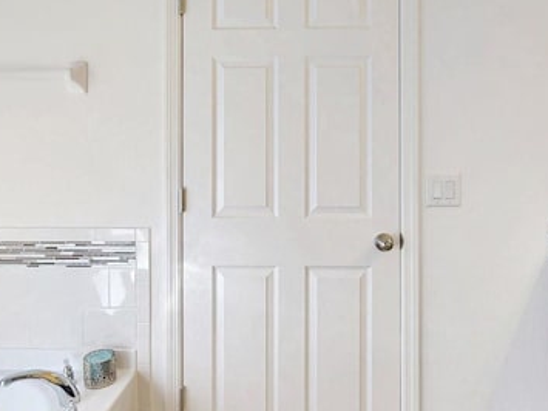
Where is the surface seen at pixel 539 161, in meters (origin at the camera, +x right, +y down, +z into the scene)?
(0.97, -0.17, 1.75)

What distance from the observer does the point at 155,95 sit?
1.77 metres

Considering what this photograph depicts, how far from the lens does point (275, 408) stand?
6.04ft

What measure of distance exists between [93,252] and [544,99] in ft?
5.80

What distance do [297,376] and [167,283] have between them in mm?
590

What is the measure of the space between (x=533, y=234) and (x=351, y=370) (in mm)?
836

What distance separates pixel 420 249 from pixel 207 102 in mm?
957

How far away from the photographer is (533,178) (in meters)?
1.75

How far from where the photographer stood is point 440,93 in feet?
5.69

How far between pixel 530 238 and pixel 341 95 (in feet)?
2.86

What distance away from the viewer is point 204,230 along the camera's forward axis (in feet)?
5.92

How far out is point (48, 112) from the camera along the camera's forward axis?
179 centimetres

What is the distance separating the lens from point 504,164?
1752 millimetres

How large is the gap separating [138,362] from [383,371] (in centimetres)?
91

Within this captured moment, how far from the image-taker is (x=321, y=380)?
1.83 meters

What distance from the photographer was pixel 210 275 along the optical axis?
5.95 feet

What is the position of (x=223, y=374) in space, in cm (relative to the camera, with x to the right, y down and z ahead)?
(-19, 62, 184)

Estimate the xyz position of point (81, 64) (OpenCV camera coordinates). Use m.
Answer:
(-0.72, -0.53, 1.73)
